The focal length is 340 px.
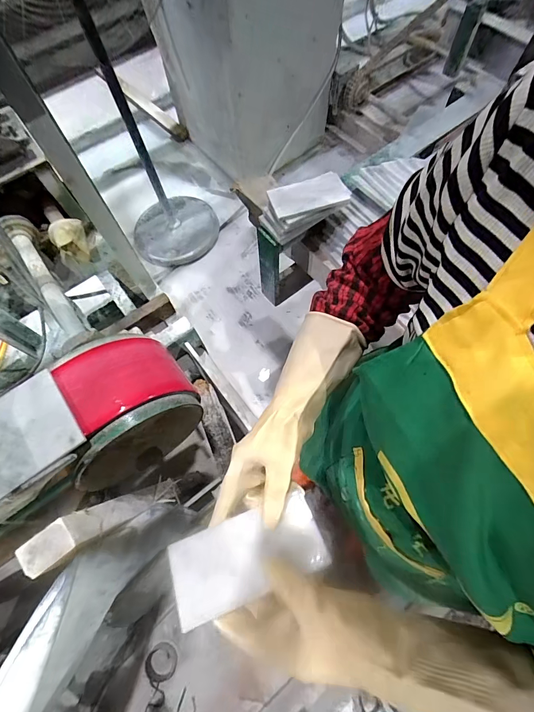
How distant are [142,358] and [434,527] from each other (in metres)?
0.53

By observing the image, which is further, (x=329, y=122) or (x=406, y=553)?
(x=329, y=122)

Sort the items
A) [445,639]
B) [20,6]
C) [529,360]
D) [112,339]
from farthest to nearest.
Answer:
[20,6], [112,339], [445,639], [529,360]

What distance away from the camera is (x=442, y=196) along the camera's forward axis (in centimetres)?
21.8

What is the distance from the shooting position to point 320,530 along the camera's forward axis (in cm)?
35.1

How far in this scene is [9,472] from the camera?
1.660 ft

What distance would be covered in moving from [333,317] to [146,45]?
1871 mm

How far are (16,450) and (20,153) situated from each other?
718 mm

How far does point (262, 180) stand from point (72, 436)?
722mm

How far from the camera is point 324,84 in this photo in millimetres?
1518

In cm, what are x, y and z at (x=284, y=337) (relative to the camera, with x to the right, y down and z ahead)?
(7.4, -7.9, 142.5)

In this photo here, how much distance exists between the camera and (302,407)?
36.4 cm

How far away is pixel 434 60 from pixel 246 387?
6.653ft

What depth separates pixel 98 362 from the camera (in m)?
0.59

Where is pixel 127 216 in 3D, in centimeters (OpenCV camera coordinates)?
(-72.6, -72.6, 174.7)

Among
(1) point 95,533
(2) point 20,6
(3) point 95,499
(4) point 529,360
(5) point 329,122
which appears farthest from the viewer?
(5) point 329,122

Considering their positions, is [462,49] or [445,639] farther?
[462,49]

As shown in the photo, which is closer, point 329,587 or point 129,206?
point 329,587

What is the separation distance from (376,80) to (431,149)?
1.26m

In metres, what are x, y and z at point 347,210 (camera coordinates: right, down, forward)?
(0.171, -0.309, 0.715)

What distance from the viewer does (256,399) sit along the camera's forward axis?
132.0 centimetres

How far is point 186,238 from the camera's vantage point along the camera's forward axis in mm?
1524

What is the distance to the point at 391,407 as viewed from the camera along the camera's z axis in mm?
251
